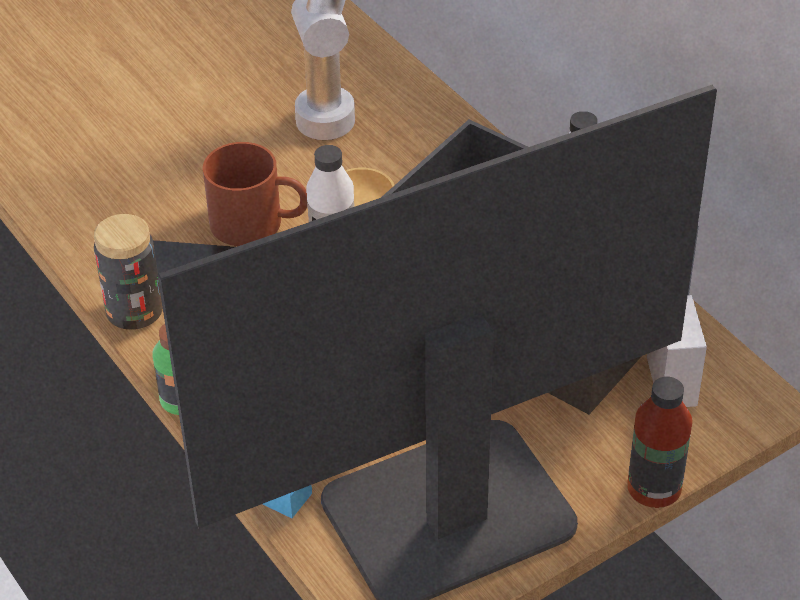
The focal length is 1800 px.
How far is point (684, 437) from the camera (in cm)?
173.0
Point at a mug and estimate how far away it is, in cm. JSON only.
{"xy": [250, 204], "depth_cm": 202.6}
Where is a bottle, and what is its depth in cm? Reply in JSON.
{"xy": [660, 445], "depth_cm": 172.8}
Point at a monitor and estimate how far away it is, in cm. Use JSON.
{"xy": [436, 343], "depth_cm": 157.5}
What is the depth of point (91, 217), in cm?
210.8
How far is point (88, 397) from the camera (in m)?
2.884
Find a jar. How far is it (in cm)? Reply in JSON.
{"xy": [127, 271], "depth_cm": 190.9}
